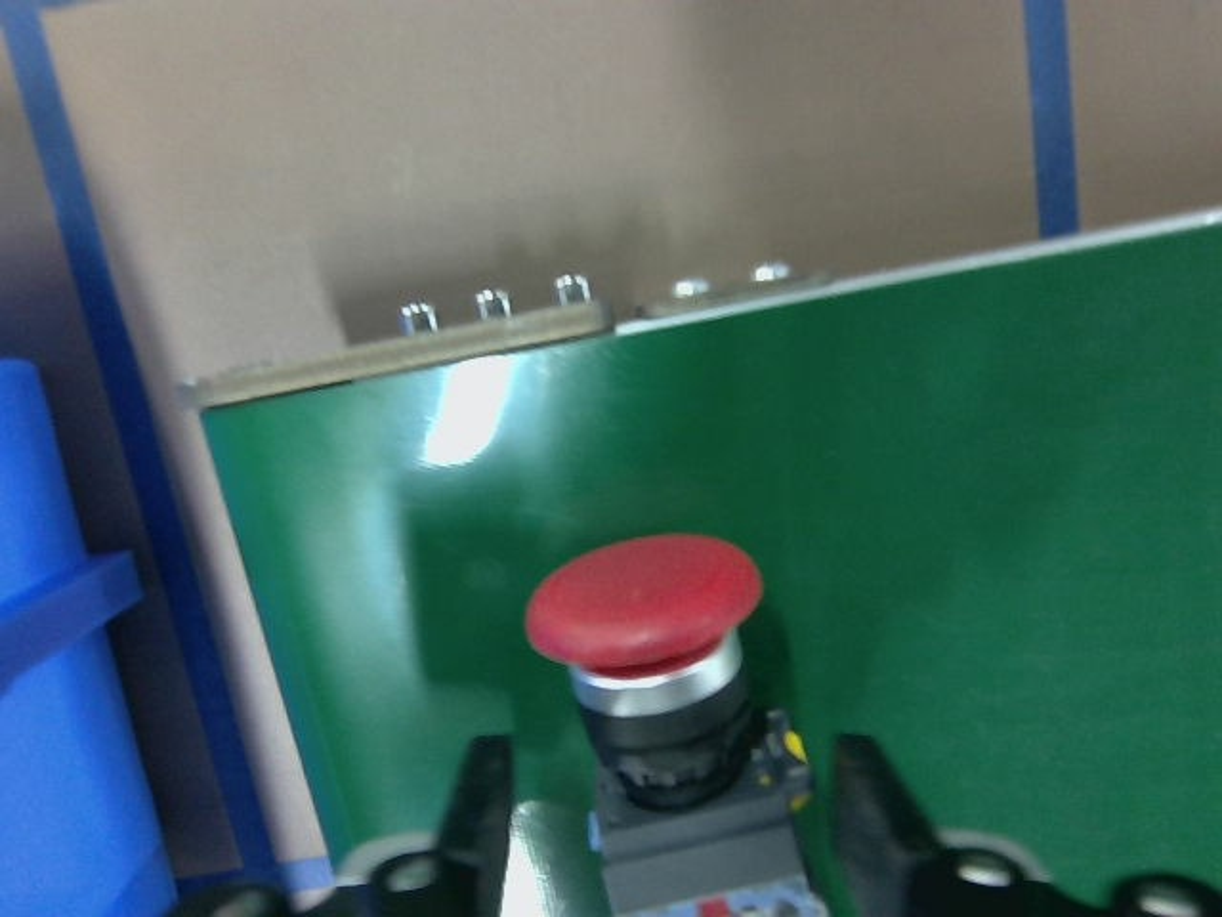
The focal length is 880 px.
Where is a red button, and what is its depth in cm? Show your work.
Pixel: (642, 606)
Edges: (528, 625), (760, 586)
Apparent size = √((760 - 528)² + (625 - 586)²) = 235 px
True size ≈ 4.2 cm
Distance from the camera = focal length · true size / apparent size = 880 · 4.2 / 235 = 15.7 cm
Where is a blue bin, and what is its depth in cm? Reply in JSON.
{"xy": [83, 854], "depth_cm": 20.7}
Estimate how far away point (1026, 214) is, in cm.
21.9
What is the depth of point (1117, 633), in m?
0.169
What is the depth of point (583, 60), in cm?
21.1
